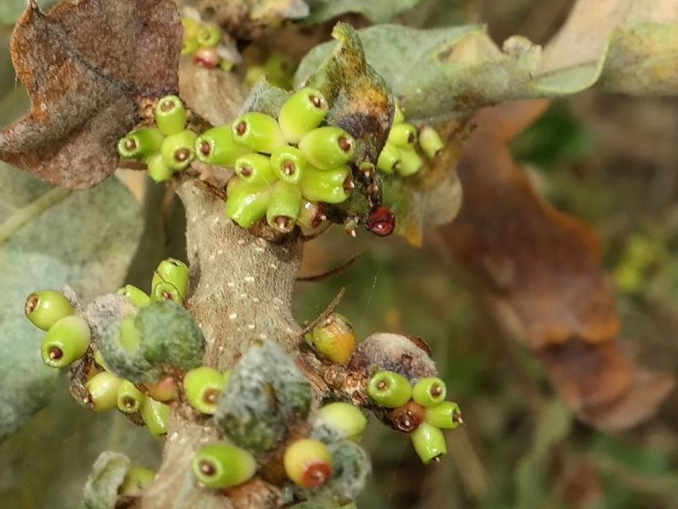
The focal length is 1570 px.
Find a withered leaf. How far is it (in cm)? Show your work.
Pixel: (546, 278)
Endpoints: (475, 119), (626, 426)
Size in pixels = √((626 - 475)² + (426 - 119)²) = 342 px
Real size ≈ 5.0 cm
Distance from the camera = focal length · real size / size in pixels = 1570 · 5.0 / 342 = 23.0 cm
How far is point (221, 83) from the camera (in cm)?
16.4
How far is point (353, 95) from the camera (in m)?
0.14
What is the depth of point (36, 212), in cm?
17.3
